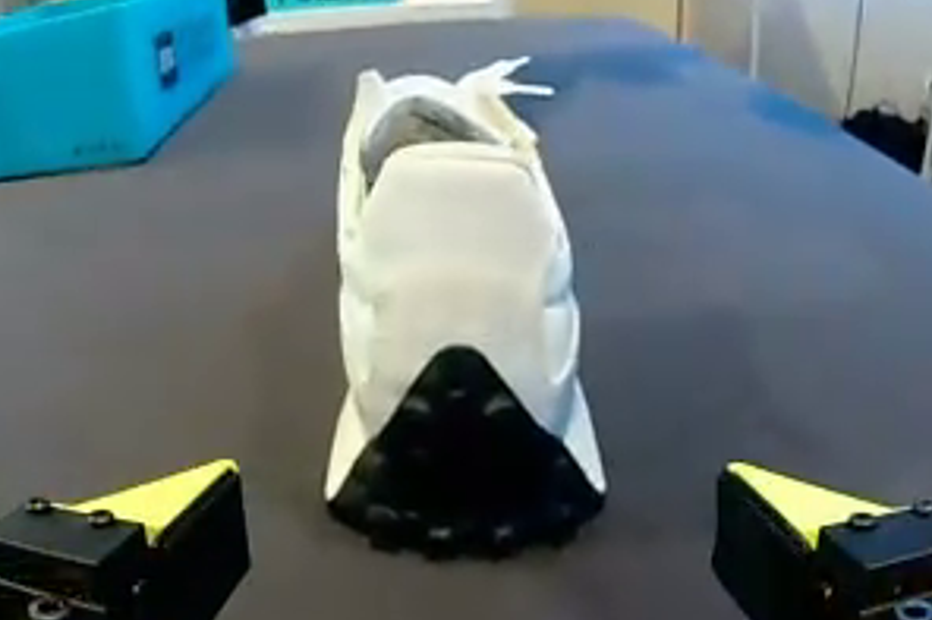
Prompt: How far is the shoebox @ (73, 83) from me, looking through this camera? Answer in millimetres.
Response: 486mm

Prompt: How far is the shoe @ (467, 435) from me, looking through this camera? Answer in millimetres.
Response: 167mm

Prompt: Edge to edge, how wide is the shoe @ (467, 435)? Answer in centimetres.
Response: 6.1cm

